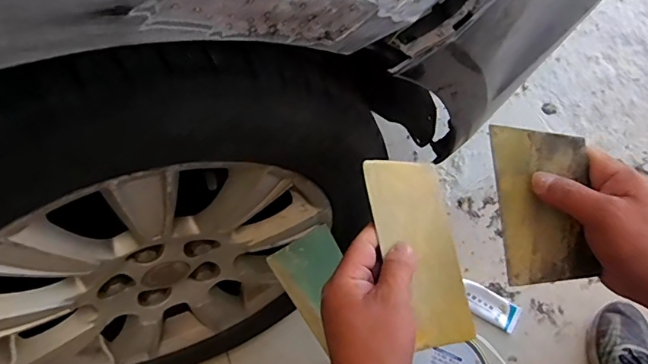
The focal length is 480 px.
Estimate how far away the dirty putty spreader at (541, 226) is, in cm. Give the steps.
Endpoints: (528, 128), (548, 283)
Physical span ≈ 12.8 cm
Span in pixels = √((548 − 528)² + (283 − 128)²) = 156 px
Distance from the camera = focal length × physical span / span in pixels = 480 × 12.8 / 156 = 39.4 cm
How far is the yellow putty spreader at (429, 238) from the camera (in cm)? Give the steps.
Endpoints: (395, 160), (441, 346)
Physical span ≈ 16.5 cm
Span in pixels = √((441 − 395)² + (346 − 160)²) = 192 px
Distance from the camera = focal length × physical span / span in pixels = 480 × 16.5 / 192 = 41.2 cm
